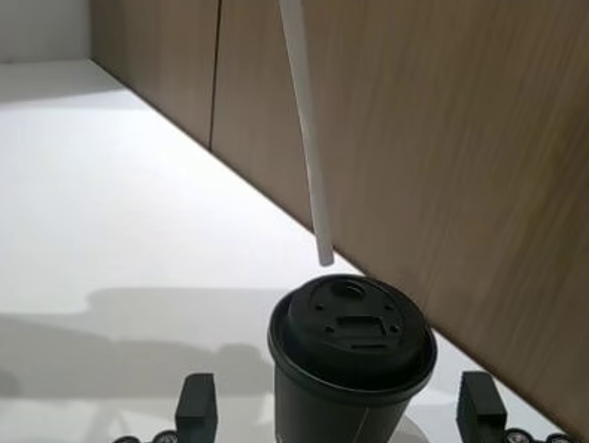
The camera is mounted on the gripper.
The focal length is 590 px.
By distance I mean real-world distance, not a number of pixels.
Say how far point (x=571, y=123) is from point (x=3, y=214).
46 cm.

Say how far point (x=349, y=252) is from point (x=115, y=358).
24 cm.

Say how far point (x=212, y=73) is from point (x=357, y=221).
26 cm.

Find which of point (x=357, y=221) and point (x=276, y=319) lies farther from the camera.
Point (x=357, y=221).

